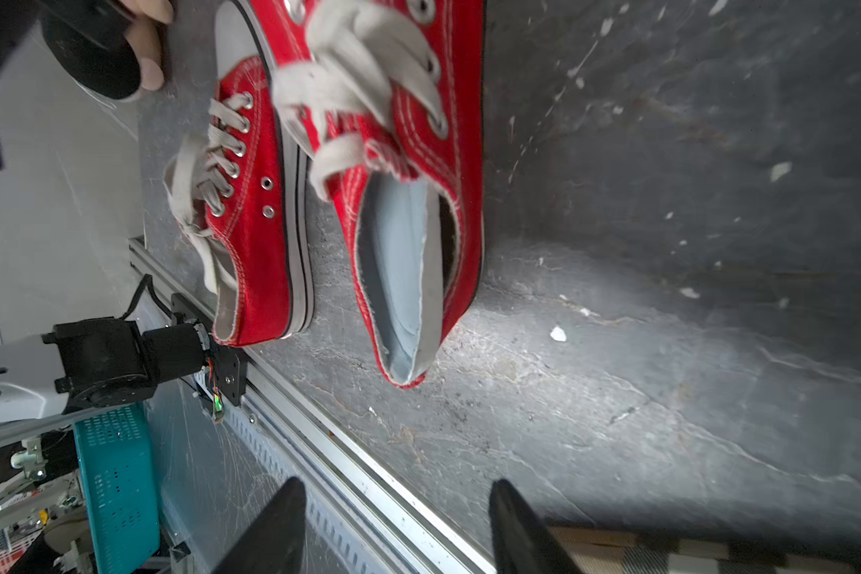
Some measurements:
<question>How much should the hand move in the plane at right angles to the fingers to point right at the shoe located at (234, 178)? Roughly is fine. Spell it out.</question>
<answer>left by one hundred twenty-six millimetres, up by fifty-two millimetres</answer>
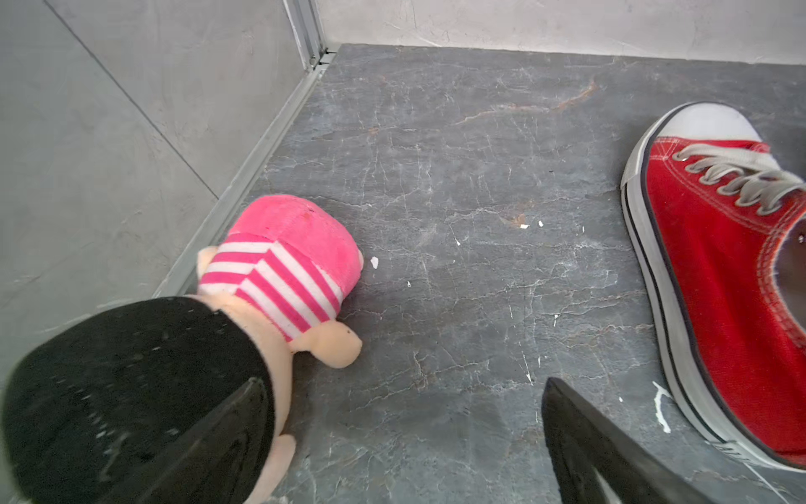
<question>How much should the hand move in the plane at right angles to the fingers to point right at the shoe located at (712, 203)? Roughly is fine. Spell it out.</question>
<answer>right by one hundred ninety-nine millimetres, up by twenty-six millimetres</answer>
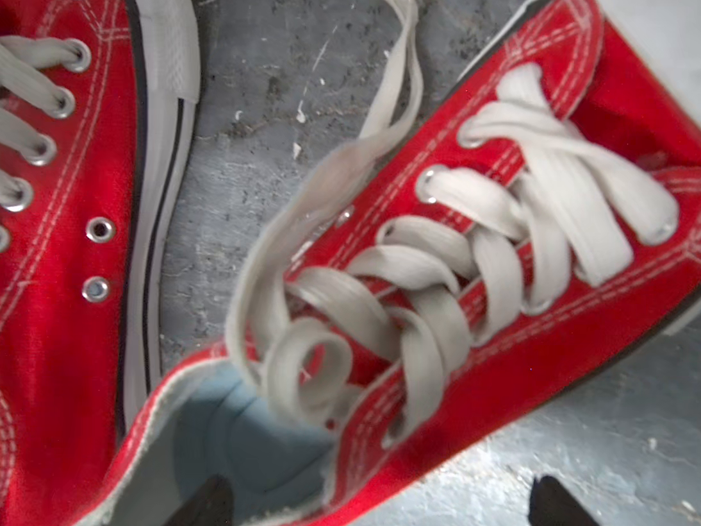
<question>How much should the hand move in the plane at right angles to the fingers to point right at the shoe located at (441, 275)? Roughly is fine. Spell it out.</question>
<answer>right by twelve millimetres, up by thirty-five millimetres</answer>
